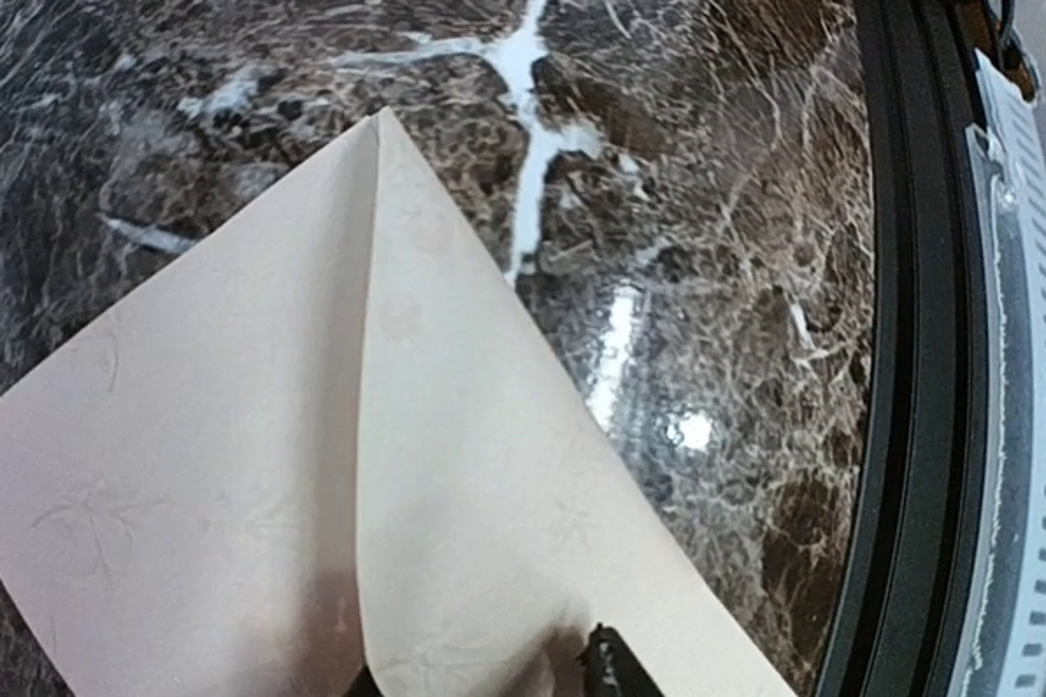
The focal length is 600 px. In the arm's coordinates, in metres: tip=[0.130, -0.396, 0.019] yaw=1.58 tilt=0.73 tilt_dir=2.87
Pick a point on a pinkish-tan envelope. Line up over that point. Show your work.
Pinkish-tan envelope: pixel (320, 445)
Spot straight below the gripper: (496, 652)
Error right in the image: about -0.031 m
Error up in the image: about 0.036 m
Image right, in the arm's axes = (cos(yaw), sin(yaw)) = (cos(1.58), sin(1.58)) = (-0.009, 1.000)
Image up, in the arm's axes = (-sin(yaw), cos(yaw)) = (-1.000, -0.009)
Move = error right * image right + error up * image up = -0.031 * (-0.009, 1.000) + 0.036 * (-1.000, -0.009) = (-0.036, -0.031) m
Goal = tip + move = (0.130, -0.396) + (-0.036, -0.031) = (0.094, -0.427) m
Distance to move = sqrt((-0.036)^2 + (-0.031)^2) = 0.048 m
Already lined up (within 0.02 m)? 0.048 >= 0.02, so no
